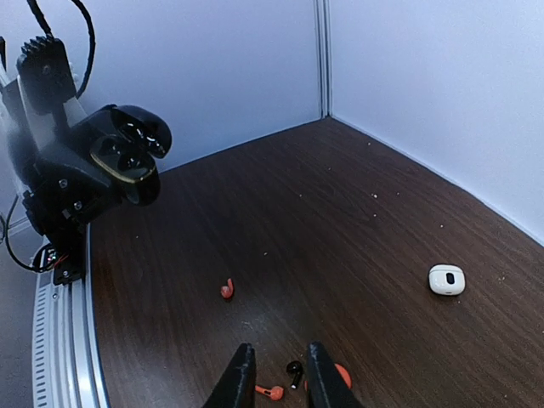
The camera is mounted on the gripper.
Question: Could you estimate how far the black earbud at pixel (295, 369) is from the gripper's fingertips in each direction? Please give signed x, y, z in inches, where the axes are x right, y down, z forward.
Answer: (0.8, 5.2, 7.6)

